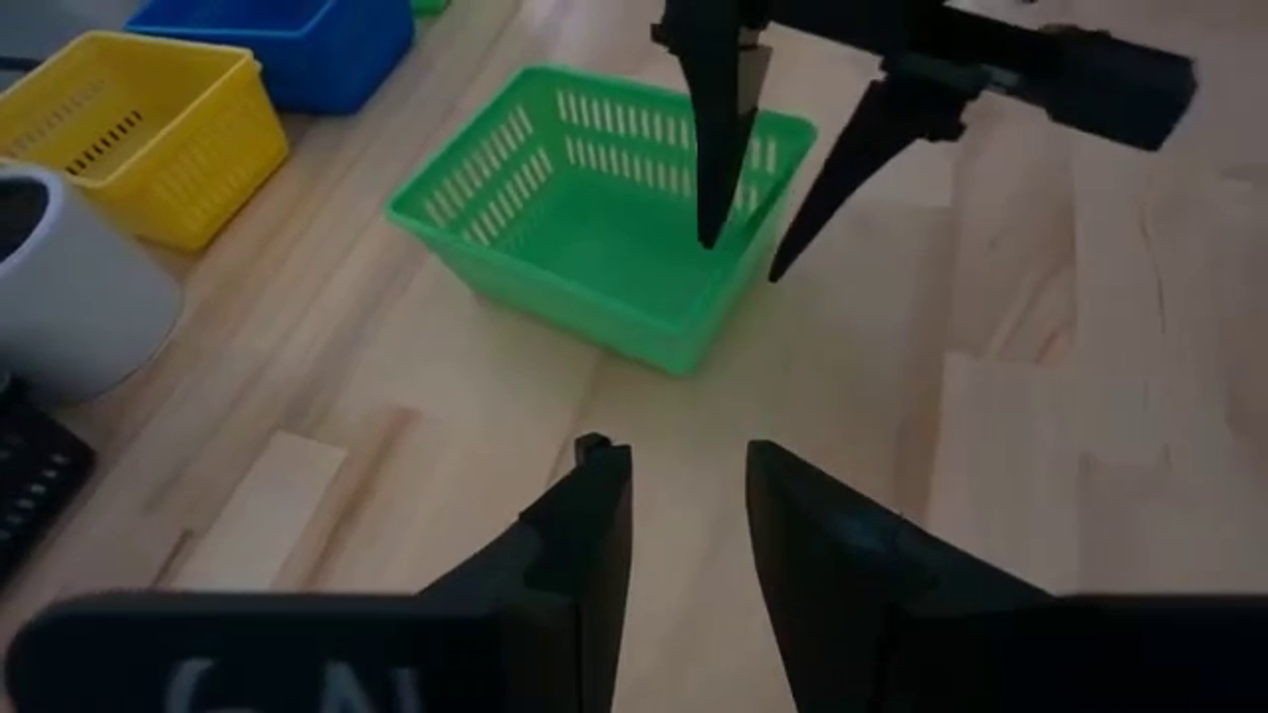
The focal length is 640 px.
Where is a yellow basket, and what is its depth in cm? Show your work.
Pixel: (143, 115)
Edge pixels: (48, 60), (259, 182)
Apparent size = sqrt((259 - 48)**2 + (182 - 60)**2) = 244 px
Real size ~ 15.4 cm
Depth = focal length * real size / apparent size = 640 * 15.4 / 244 = 40.4 cm
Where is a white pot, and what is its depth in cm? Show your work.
Pixel: (90, 298)
Edge pixels: (90, 204), (90, 397)
Apparent size = 397 - 204 = 193 px
Real size ~ 9.4 cm
Depth = focal length * real size / apparent size = 640 * 9.4 / 193 = 31.2 cm
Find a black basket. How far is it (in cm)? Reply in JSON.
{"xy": [46, 456], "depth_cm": 27.4}
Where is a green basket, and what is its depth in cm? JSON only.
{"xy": [547, 204], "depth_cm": 34.0}
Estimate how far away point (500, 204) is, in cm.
31.7
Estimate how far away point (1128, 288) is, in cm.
26.9
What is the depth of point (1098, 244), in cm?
28.3
